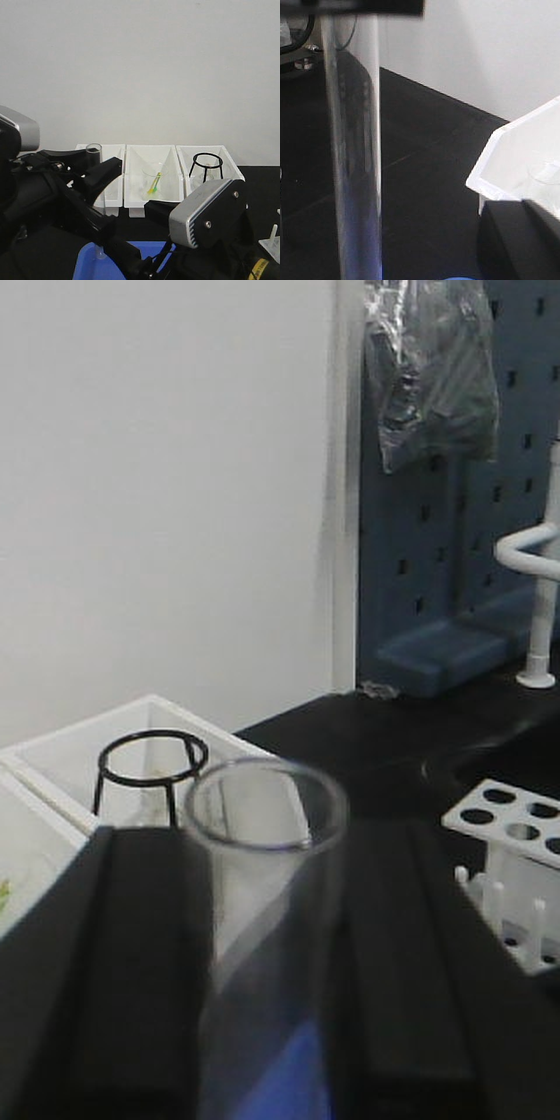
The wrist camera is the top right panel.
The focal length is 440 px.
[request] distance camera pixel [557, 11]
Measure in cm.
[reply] About 71 cm from the camera.
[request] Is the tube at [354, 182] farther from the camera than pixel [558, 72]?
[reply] no
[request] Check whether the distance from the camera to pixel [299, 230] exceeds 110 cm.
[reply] no
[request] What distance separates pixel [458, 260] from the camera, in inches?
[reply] I'd say 22 in.
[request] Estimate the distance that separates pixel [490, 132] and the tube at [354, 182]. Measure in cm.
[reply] I get 73 cm.
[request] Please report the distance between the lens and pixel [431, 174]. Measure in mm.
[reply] Looks like 707 mm.
